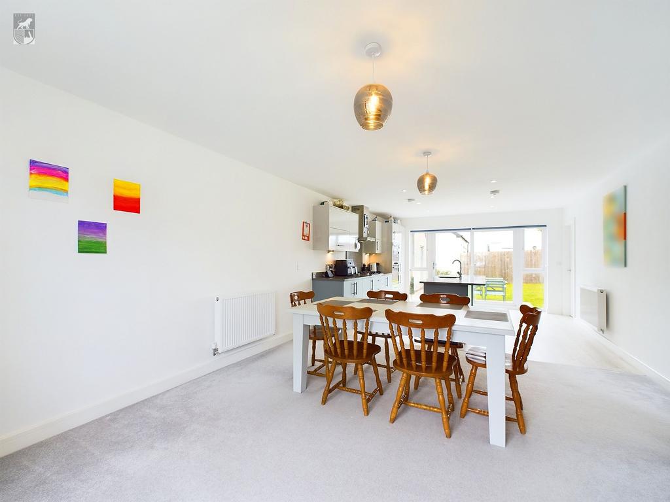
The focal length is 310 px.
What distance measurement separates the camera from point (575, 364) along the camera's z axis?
3.71m

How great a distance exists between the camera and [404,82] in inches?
82.6

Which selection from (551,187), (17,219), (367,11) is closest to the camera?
(367,11)

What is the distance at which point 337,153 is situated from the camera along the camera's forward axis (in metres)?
3.53

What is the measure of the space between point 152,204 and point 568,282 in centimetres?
811

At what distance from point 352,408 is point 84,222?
259 cm

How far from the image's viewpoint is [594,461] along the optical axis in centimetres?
190

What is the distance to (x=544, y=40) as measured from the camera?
168 cm

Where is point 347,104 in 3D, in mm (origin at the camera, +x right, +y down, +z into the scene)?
(99, -1144, 2406)

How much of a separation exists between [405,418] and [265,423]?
108cm

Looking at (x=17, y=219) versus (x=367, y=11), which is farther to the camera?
(x=17, y=219)

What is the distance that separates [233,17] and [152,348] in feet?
8.95

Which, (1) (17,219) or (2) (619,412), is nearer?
(1) (17,219)

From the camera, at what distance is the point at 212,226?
3502 millimetres

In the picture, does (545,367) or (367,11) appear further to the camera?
(545,367)

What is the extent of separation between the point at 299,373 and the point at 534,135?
319 centimetres

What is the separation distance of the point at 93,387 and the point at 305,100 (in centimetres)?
279

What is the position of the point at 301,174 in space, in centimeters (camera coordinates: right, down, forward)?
(-48, -109, 438)

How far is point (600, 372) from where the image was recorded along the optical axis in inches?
135

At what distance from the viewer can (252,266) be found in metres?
4.10

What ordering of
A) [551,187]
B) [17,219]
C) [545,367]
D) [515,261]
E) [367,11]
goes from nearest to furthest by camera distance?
[367,11], [17,219], [545,367], [551,187], [515,261]

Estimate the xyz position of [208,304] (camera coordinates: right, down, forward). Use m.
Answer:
(-1.41, 0.60, 3.45)

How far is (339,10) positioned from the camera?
1484 millimetres
